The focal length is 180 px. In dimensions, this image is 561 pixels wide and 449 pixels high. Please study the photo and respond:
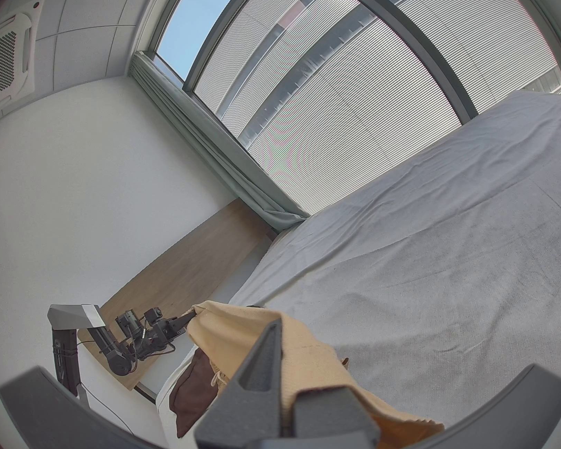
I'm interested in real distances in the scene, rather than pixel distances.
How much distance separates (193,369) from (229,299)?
60.4cm

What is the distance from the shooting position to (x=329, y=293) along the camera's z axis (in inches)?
18.49

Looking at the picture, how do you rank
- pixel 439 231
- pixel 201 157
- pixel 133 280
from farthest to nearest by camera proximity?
pixel 201 157
pixel 133 280
pixel 439 231

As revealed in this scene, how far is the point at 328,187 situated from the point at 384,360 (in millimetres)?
1148

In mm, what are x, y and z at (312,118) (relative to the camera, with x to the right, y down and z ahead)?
(208, -690, 1060)

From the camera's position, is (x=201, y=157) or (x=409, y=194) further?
(x=201, y=157)

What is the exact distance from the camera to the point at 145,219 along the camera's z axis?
1.005 meters

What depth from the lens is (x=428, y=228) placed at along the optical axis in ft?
1.202

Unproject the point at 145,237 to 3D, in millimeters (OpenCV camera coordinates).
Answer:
(-843, 80, 960)

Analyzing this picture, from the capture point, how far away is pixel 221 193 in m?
1.504

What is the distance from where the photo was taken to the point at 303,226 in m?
1.239

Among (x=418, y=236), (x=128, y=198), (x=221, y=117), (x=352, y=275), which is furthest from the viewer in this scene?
(x=221, y=117)

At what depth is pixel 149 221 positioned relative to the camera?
1.016m

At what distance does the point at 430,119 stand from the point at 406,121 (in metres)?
0.154

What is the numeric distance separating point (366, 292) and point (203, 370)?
0.561 meters

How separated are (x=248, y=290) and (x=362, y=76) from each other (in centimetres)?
139.3

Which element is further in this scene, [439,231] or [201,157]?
[201,157]

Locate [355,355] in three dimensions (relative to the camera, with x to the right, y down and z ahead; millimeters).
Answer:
(134, 235, 261)

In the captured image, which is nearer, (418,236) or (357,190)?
(418,236)

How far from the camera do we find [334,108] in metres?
0.975

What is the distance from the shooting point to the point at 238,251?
4.194 feet

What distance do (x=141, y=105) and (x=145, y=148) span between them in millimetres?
609

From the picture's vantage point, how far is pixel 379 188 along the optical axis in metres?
0.811
